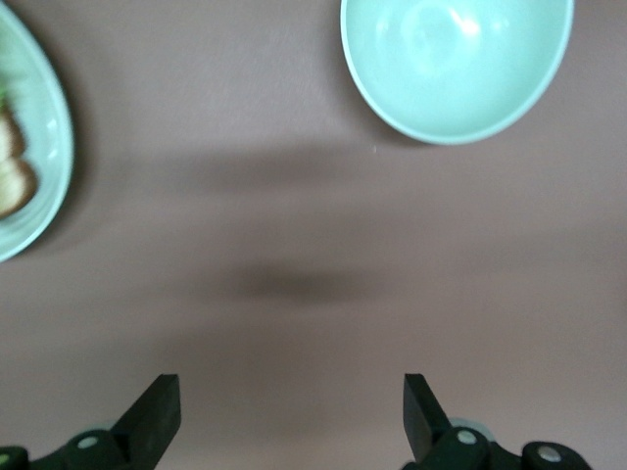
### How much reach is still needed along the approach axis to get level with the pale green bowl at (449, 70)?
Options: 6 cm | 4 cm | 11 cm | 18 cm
11 cm

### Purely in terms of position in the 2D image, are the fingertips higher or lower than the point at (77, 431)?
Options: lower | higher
higher

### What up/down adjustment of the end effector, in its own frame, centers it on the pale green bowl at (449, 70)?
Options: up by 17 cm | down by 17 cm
up by 17 cm

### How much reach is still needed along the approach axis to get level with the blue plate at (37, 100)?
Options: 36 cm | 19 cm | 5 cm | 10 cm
10 cm

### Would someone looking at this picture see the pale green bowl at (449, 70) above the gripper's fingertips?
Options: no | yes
yes

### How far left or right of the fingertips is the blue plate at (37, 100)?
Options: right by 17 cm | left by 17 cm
left by 17 cm

